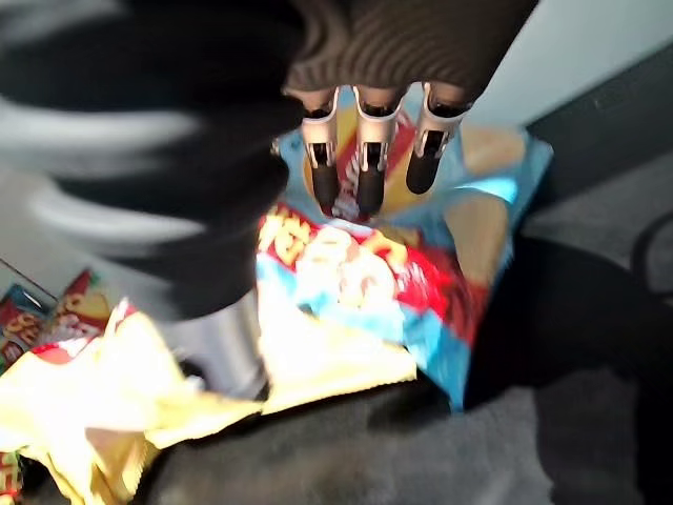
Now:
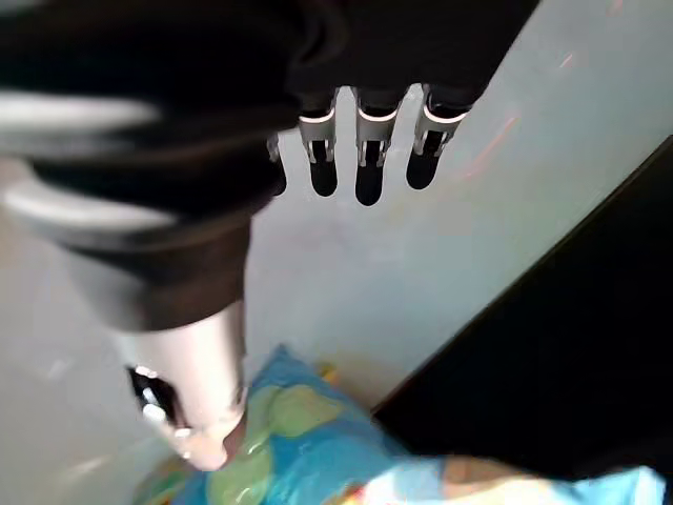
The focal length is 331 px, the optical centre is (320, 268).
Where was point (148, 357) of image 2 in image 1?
on the gripper
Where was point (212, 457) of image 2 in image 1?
moved
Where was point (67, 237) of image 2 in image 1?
on the gripper
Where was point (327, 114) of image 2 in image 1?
on the gripper
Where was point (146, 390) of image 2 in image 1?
on the gripper
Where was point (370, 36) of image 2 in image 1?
on the gripper
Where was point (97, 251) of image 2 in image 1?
on the gripper
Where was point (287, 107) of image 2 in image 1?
on the gripper
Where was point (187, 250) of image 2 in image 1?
on the gripper
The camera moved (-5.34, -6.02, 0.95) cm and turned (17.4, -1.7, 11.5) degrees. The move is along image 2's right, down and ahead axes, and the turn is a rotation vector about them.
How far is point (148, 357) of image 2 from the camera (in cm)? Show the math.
Same point in image 1: it moves with the camera, so can't triangulate
Depth ~ 6.7 cm
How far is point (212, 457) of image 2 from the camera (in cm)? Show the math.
Same point in image 1: it moved, so can't triangulate
Depth ~ 9.2 cm
